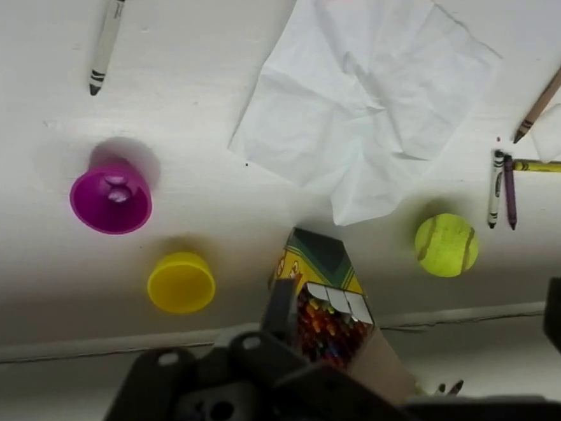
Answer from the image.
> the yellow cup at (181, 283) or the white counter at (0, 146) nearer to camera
The white counter
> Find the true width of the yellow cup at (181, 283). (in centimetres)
5.7 centimetres
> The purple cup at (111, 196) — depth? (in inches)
15.3 inches
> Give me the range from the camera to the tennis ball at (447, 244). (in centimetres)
43.3 centimetres
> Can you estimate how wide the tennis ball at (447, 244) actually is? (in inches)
2.3 inches
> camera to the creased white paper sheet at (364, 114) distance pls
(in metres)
0.393 metres
